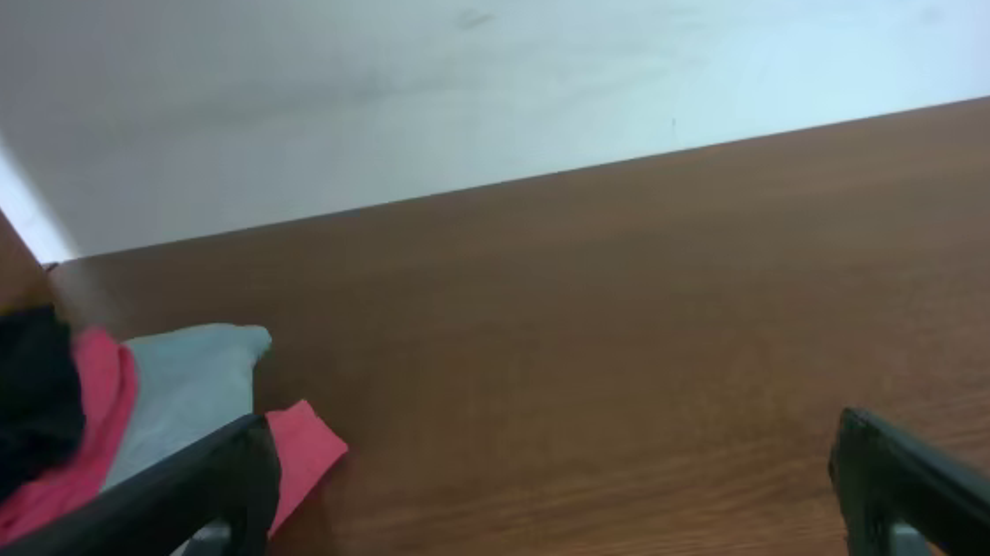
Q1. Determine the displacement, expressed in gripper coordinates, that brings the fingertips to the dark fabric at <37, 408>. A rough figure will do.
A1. Move the gripper 23cm to the left, 11cm down and 12cm forward.

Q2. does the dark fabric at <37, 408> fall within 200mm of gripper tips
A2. No.

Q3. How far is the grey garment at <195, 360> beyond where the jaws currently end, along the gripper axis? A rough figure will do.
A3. About 19cm along the axis.

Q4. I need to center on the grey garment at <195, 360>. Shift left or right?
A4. Looks like left.

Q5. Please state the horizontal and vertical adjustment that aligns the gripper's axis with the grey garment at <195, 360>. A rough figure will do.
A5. Move 21cm to the left and 14cm down.

